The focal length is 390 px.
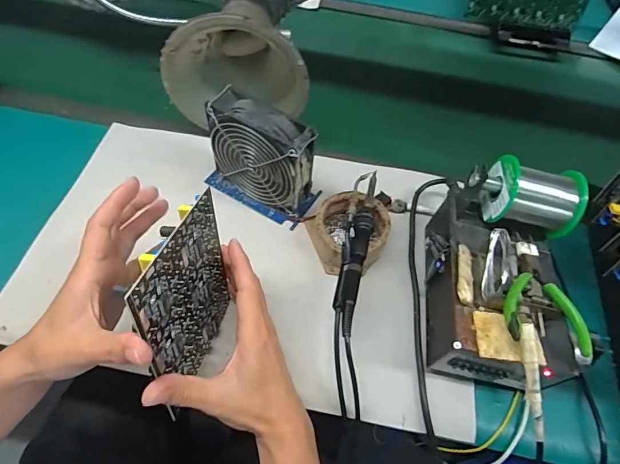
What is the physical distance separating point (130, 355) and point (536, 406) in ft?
1.018

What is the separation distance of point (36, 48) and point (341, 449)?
31.16 inches

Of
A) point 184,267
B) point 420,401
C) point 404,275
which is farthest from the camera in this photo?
point 404,275

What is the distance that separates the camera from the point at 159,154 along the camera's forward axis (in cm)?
54.6

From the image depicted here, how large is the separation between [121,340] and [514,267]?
13.72 inches

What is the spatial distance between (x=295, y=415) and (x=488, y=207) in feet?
0.906

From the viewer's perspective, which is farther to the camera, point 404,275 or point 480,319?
point 404,275

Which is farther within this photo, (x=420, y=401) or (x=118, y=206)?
(x=420, y=401)

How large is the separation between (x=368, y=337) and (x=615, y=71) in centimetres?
74.0

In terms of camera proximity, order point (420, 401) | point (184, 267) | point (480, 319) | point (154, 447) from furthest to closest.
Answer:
point (154, 447)
point (420, 401)
point (480, 319)
point (184, 267)

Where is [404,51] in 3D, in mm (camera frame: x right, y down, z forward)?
(178, -339, 735)

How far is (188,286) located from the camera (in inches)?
12.62

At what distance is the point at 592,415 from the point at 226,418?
35.3 cm

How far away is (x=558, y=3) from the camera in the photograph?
719 mm

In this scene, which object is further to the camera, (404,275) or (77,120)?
(77,120)

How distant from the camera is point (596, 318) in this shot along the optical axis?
0.452m

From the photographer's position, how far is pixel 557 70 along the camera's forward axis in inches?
28.94

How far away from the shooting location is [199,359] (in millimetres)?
355

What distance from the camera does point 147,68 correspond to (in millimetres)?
630

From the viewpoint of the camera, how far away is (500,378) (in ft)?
1.210

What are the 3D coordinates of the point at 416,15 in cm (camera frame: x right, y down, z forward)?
(21.4, -43.4, 78.4)

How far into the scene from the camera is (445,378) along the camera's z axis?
39.1 cm

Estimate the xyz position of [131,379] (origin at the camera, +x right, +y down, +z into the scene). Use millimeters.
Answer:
(-265, 219, 581)
